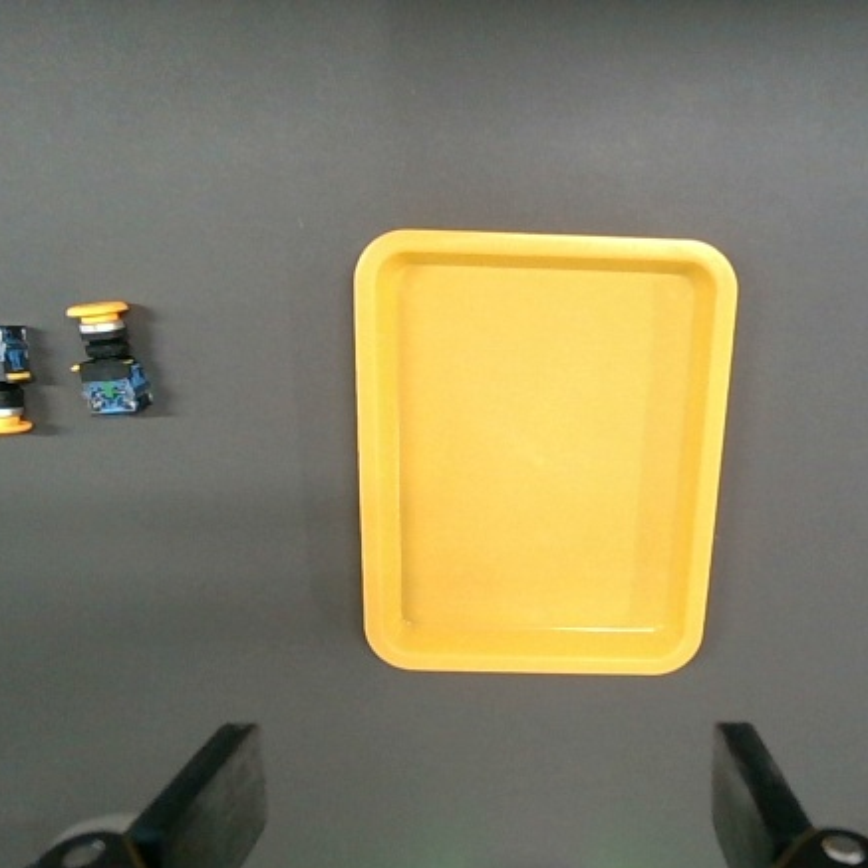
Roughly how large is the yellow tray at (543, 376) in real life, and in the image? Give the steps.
Actual size ≈ 33.5 cm
Edge pixels: (534, 672), (547, 235)
Size in pixels = √((547 - 534)² + (672 - 235)²) = 437 px
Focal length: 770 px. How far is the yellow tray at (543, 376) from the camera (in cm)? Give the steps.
Distance from the camera = focal length × actual size / size in pixels = 770 × 33.5 / 437 = 59.0 cm
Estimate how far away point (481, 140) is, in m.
0.53
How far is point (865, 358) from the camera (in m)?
0.57
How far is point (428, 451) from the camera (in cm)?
58.8
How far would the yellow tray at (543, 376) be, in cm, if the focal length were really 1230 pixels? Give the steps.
Distance from the camera = focal length × actual size / size in pixels = 1230 × 33.5 / 437 = 94.3 cm
